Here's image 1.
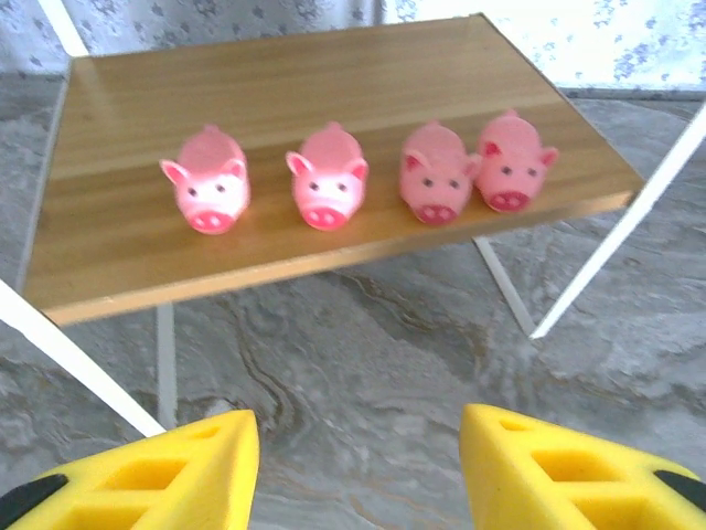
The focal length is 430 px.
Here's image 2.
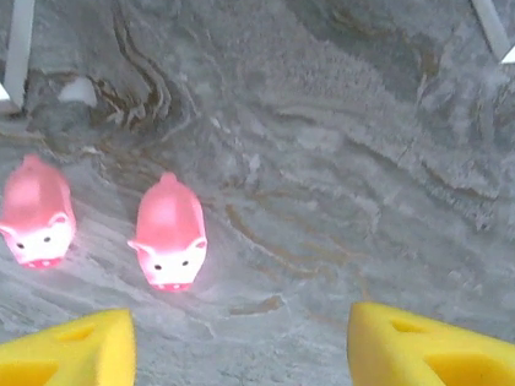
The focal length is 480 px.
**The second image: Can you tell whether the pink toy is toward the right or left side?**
Left.

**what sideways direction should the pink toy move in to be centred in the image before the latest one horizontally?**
Right.

